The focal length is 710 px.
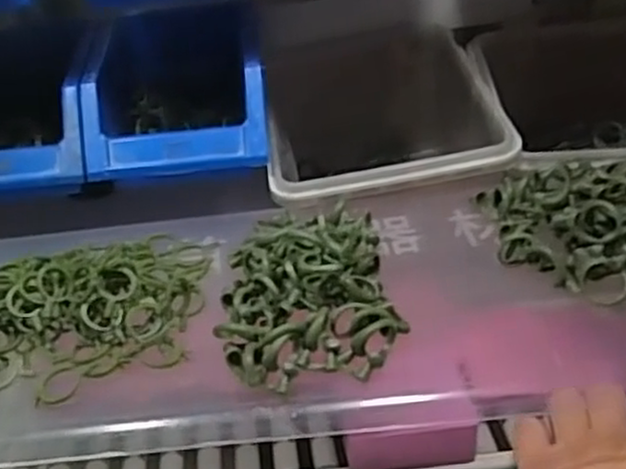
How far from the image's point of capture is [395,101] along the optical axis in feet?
2.102

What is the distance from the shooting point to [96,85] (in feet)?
1.510

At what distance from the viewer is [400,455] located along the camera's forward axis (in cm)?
42.4

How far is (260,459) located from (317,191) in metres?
0.170

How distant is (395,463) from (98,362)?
17.9 cm

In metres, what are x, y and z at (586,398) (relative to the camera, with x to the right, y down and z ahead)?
(0.143, 0.086, 0.404)

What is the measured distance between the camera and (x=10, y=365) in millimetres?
363

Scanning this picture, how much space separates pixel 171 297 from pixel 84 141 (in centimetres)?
13.4

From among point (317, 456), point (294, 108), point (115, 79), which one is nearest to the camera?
point (317, 456)

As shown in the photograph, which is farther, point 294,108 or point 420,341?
point 294,108

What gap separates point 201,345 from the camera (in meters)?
0.383

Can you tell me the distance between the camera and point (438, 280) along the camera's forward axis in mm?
457

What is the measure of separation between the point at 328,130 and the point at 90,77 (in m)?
0.243

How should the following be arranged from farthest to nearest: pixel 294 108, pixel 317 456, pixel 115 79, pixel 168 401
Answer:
pixel 294 108, pixel 115 79, pixel 317 456, pixel 168 401

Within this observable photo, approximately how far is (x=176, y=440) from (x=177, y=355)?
0.362 ft

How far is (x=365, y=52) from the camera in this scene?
0.619 metres

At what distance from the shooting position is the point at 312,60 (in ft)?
2.012

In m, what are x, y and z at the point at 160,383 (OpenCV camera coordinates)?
(-0.080, 0.077, 0.368)

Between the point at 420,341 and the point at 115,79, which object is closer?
the point at 420,341

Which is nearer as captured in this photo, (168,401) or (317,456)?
(168,401)

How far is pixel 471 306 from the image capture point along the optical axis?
458mm

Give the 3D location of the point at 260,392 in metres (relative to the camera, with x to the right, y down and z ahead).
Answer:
(-0.026, 0.076, 0.347)

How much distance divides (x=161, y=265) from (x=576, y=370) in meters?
0.257
